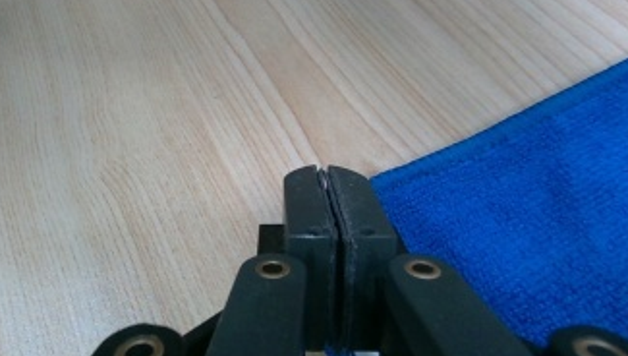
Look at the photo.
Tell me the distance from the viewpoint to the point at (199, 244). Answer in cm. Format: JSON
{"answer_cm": 12.6}
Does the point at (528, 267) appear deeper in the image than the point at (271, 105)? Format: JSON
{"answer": false}
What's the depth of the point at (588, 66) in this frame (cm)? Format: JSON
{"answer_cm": 15.2}
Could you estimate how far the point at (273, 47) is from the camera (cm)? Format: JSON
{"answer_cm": 16.0}
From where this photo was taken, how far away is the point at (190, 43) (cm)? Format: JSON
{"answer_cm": 16.3}
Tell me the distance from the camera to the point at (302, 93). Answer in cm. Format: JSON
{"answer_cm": 15.0}
